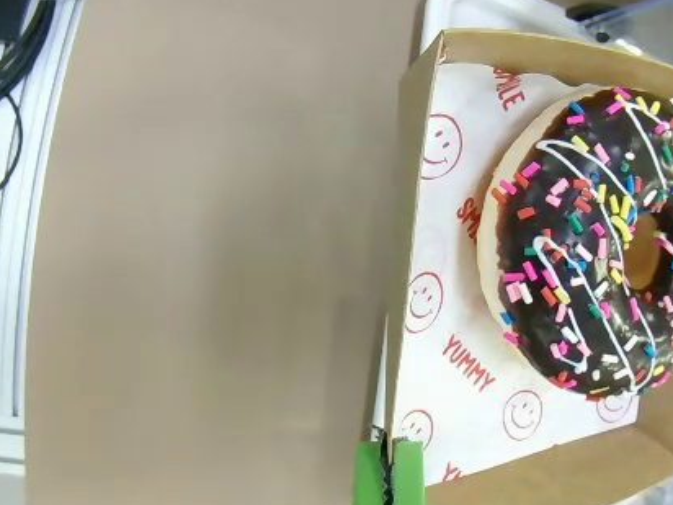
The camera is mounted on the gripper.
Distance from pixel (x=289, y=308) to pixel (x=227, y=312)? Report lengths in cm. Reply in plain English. roughly 4.5 cm
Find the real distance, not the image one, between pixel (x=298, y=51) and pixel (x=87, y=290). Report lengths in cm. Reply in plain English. Best guess: 22.8 cm.
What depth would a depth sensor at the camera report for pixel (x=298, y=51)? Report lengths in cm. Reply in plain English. Close to 42.6 cm.
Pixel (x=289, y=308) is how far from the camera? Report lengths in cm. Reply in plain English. 42.7 cm.
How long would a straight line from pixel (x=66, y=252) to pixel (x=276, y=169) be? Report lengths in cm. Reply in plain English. Around 15.9 cm.
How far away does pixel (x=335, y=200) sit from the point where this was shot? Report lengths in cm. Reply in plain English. 43.6 cm, roughly.
